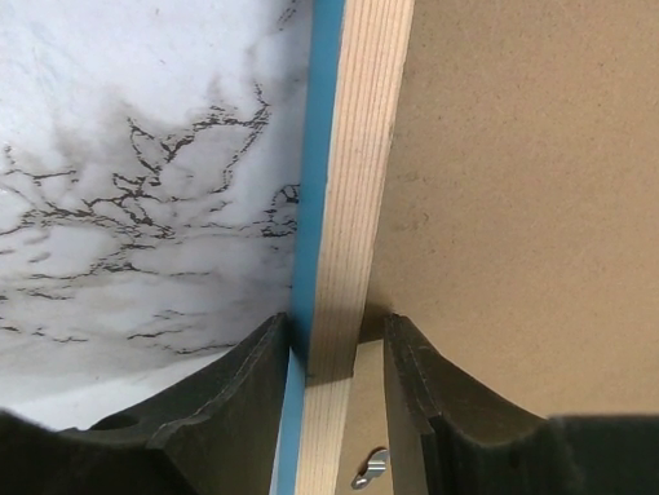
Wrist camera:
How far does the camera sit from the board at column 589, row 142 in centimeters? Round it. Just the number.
15
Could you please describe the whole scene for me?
Two dark gripper fingers reach in from the bottom of the view, on either side of a light wooden strip with a blue edge. To the right of the strip is a plain brown panel with a small metal piece near the bottom, and to the left is a pale surface with dark veins.
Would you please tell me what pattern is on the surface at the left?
It has a marble-like pattern of dark, branching veins on a pale background.
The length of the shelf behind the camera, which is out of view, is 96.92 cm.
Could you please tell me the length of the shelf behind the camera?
96.92 cm
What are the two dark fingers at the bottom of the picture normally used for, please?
Gripping and holding objects
